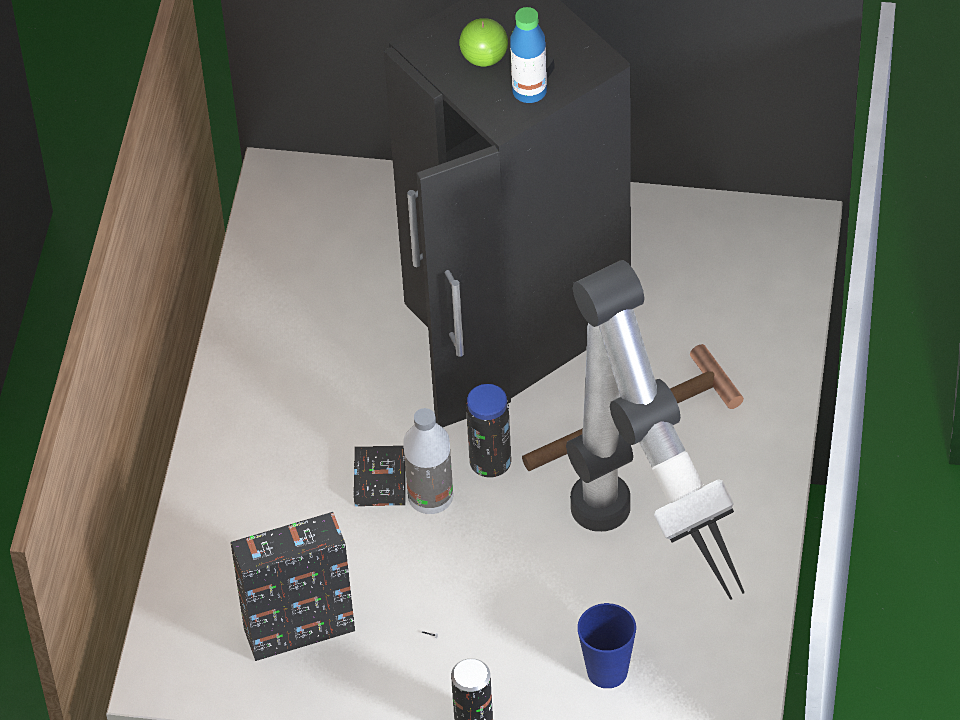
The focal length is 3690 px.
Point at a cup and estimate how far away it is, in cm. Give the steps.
Pixel: (607, 643)
Edge pixels: (606, 603), (606, 688)
Apparent span = 688 - 603 = 85 px
True span ≈ 12.1 cm
Distance from the camera = focal length * true span / apparent span = 3690 * 12.1 / 85 = 525.3 cm
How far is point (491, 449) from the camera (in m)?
5.264
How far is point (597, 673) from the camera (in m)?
5.065
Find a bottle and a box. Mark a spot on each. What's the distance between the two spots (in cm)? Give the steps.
Bottle: at (428, 464), depth ≈ 519.4 cm
Box: at (293, 586), depth ≈ 503.7 cm
Gap across the image ≈ 24.3 cm
Depth gap = 519.4 - 503.7 = 15.7 cm
Total distance = sqrt(gap across the image^2 + depth gap^2) = sqrt(24.3^2 + 15.7^2) = 28.9 cm
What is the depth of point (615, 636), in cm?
509.5
